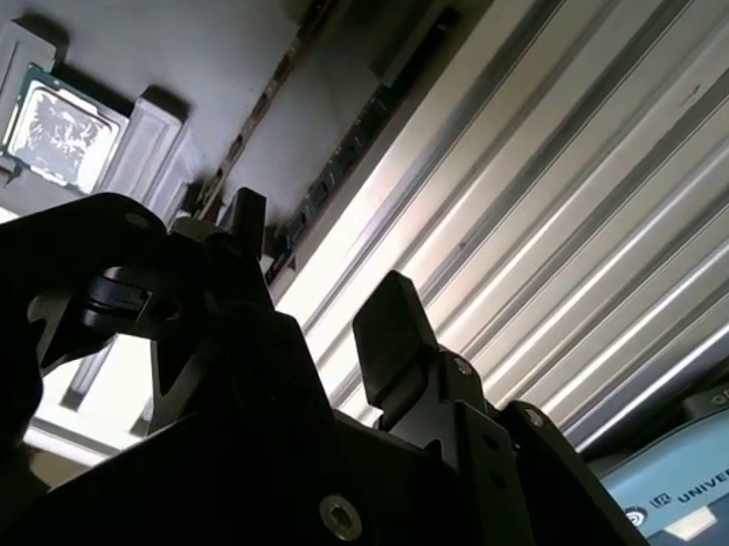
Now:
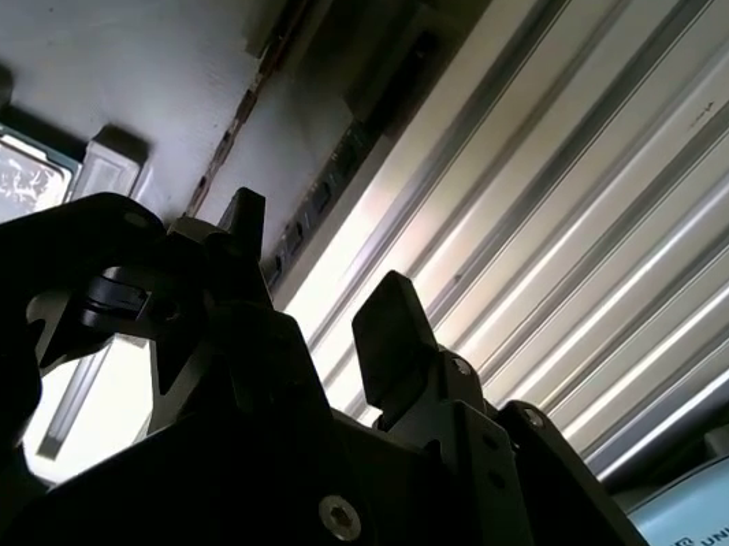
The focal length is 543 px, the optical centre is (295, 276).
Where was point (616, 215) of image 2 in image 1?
[609, 189]
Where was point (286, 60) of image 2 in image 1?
[320, 31]
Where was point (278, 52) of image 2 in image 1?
[317, 20]
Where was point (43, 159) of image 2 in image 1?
[93, 113]
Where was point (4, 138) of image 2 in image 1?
[60, 92]
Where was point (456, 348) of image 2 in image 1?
[458, 311]
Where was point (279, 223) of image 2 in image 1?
[303, 186]
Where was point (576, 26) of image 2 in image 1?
[579, 12]
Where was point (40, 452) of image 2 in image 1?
[63, 403]
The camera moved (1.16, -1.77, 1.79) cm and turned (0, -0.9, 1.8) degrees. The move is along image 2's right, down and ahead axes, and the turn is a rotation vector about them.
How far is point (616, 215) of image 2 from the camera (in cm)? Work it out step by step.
Match in image 1: (609, 189)
Lens distortion: small
With the camera's turn undone = (609, 189) rotated by (0, 0.9, -1.8) degrees = (618, 178)
Parallax in y = 178 - 215 = -37 px
Pixels from centre = 178 - 276 = -98 px
Depth = (focal length * move down - pixels from centre * move ahead) / parallax = (543 * (-1.77) - (-98) * 1.79) / (-37) = (-961.11 - (-175.42)) / (-37) = -785.69 / (-37) = 21.2 cm
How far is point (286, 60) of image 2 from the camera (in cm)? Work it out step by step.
Match in image 1: (320, 31)
Lens distortion: small
With the camera's turn undone = (320, 31) rotated by (0, 0.9, -1.8) degrees = (321, 30)
Parallax in x = 321 - 286 = 35 px
Pixels from centre = 321 - 295 = 26 px
Depth = (focal length * move right - pixels from centre * move ahead) / parallax = (543 * 1.16 - 26 * 1.79) / 35 = (629.88 - 46.54) / 35 = 583.34 / 35 = 16.7 cm
